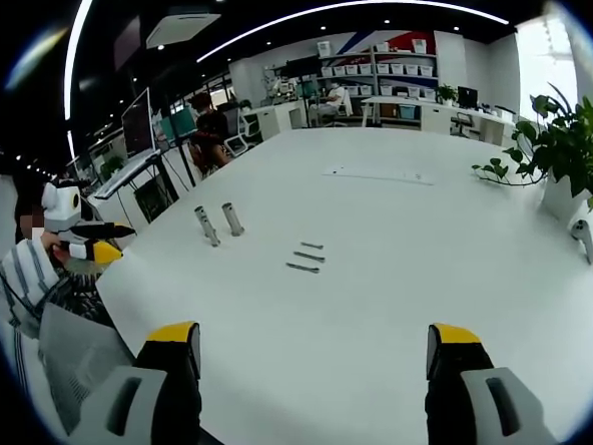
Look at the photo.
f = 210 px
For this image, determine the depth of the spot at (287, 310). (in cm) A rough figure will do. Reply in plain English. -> The range from the camera to the spot at (287, 310) is 25 centimetres.
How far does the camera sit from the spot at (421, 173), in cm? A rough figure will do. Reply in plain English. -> The camera sees the spot at (421, 173) at a depth of 48 centimetres.
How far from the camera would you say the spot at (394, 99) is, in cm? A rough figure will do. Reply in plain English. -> The camera sees the spot at (394, 99) at a depth of 255 centimetres.
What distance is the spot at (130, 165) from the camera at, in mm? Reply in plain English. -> From the lens, the spot at (130, 165) is about 597 millimetres away.
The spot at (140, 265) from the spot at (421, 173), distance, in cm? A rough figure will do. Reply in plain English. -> A string stretched from the spot at (140, 265) to the spot at (421, 173) would measure 73 centimetres.
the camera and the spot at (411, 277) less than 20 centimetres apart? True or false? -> false
